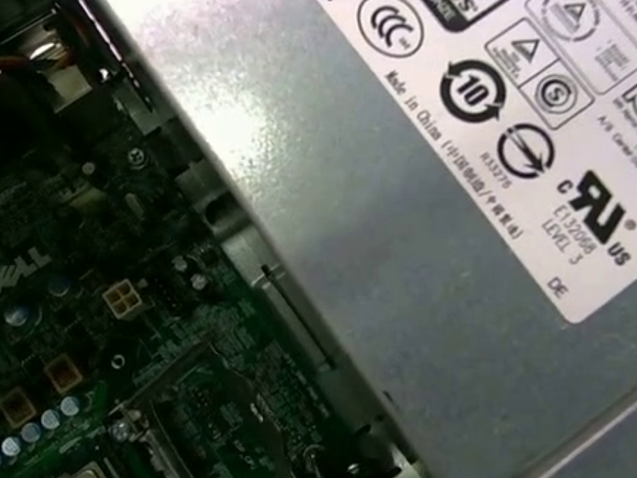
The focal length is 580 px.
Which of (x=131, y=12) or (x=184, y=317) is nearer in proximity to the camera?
(x=131, y=12)

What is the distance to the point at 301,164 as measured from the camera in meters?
0.059

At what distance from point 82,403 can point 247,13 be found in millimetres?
165

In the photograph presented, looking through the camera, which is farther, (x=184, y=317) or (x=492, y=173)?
(x=184, y=317)

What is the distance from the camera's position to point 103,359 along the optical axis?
0.192 metres

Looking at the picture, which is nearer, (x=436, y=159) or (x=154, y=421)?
(x=436, y=159)

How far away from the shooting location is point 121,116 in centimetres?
20.7

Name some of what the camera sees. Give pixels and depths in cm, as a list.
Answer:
- grey power-supply box (512, 201): 5.9 cm

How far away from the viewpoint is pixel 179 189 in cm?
20.6

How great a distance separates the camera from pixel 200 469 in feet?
0.611

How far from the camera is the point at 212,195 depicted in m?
0.208

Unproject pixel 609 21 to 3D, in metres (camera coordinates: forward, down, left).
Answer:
(0.062, -0.023, -0.031)

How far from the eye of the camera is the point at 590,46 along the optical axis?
62 millimetres

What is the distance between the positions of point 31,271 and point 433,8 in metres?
0.179

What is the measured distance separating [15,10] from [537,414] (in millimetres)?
174

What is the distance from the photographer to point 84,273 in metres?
0.198

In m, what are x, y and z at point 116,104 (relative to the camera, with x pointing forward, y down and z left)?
(0.201, -0.046, 0.069)

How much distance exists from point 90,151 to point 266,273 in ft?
0.246
